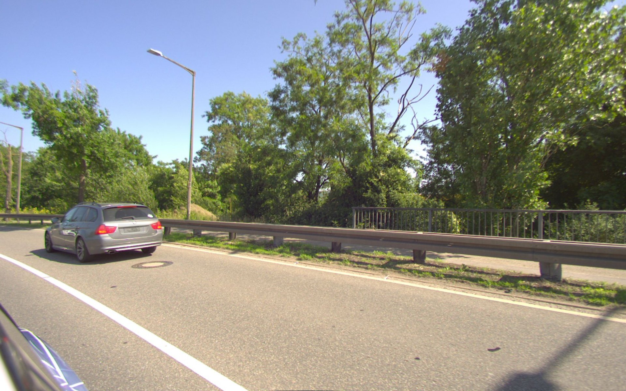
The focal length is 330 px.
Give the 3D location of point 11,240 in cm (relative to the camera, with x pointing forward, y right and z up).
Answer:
(1358, -1240, -186)

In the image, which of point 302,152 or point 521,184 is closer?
point 521,184

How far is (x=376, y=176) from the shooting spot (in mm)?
11726

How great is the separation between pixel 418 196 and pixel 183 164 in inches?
1008

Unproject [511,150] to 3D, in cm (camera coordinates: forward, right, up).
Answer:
(785, 490, 103)

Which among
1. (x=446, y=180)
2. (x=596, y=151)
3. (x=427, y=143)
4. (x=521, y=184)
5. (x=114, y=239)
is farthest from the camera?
(x=427, y=143)

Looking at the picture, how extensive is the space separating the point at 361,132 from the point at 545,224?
5.55 m

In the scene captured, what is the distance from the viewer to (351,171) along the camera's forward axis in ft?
39.9

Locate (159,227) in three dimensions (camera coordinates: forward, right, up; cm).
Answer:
(713, -325, -70)

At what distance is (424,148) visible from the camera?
1985 cm

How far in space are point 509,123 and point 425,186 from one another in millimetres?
8800

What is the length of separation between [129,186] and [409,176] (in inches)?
910

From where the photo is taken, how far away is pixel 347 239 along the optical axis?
693 cm

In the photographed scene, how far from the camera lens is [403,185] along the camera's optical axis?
449 inches

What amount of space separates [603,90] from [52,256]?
13676 millimetres

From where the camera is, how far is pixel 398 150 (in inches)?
463

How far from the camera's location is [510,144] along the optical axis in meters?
8.40

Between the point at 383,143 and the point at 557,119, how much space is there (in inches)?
183

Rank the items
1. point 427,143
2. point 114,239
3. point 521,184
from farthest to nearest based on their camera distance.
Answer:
1. point 427,143
2. point 521,184
3. point 114,239

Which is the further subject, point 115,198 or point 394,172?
point 115,198

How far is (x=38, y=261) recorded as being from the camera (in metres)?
8.15

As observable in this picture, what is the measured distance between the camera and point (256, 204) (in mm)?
15439

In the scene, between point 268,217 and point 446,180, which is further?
point 446,180
